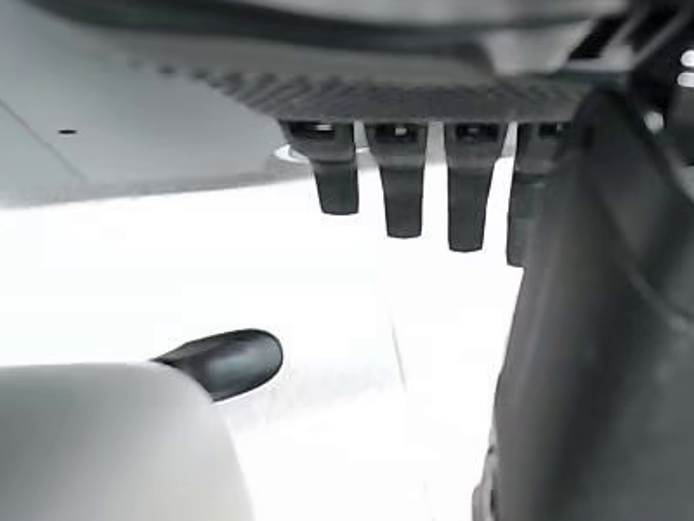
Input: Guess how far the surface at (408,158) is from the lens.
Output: 13.7 centimetres.
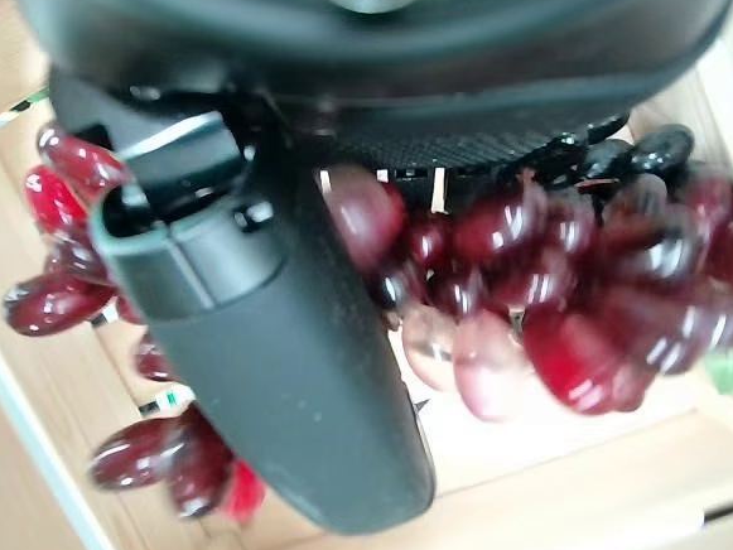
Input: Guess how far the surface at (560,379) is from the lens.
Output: 9.8 centimetres.
